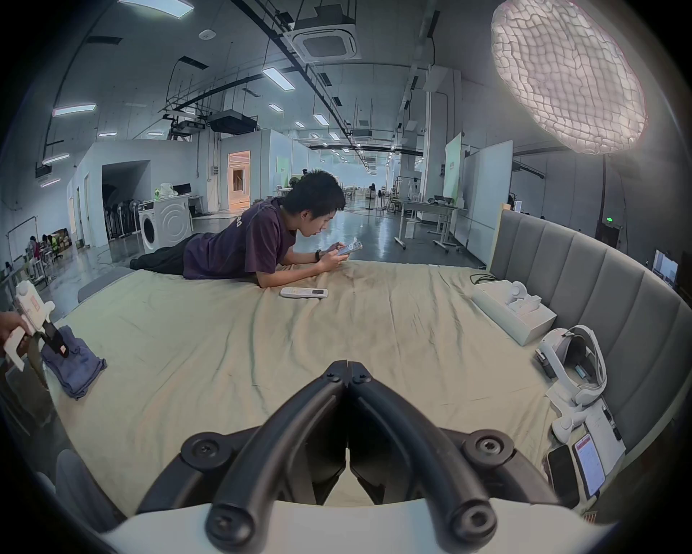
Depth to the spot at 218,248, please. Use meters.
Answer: ~0.713 meters
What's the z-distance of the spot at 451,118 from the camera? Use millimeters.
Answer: ~4139 millimeters
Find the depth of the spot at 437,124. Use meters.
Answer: ~4.301 meters
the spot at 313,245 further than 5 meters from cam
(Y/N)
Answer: N
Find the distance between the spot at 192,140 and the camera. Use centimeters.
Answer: ~480.8 centimeters
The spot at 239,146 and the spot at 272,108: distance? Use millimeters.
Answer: ~1794 millimeters
